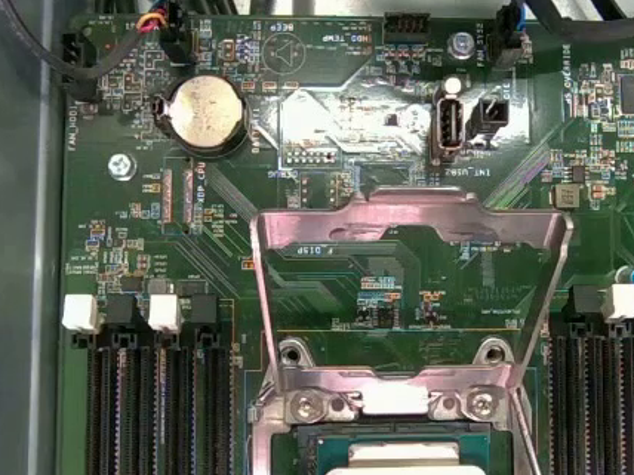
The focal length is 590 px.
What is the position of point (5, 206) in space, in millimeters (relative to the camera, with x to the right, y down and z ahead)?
(-74, -7, 146)

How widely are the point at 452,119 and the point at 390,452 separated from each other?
3.47 inches

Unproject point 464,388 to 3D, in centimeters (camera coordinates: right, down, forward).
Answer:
(3.9, 4.0, 15.0)

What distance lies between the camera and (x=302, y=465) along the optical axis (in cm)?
15.2

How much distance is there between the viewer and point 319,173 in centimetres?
16.6

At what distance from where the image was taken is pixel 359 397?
15.2 cm

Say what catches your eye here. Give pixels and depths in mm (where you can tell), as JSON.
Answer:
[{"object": "cpu cover", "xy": [341, 224]}, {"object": "board", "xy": [341, 108], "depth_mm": 168}]

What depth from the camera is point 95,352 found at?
157mm

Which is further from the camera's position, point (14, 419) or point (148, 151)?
point (148, 151)

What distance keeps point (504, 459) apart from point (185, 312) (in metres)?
0.094

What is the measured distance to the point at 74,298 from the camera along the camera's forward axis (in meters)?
0.146

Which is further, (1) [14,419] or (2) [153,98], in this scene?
(2) [153,98]

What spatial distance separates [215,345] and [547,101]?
11.4 cm

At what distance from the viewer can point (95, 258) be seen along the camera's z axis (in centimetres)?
16.5

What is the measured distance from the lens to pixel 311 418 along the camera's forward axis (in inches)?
5.96

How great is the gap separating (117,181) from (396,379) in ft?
0.306

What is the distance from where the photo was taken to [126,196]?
6.59 inches

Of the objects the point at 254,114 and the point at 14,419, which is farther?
the point at 254,114
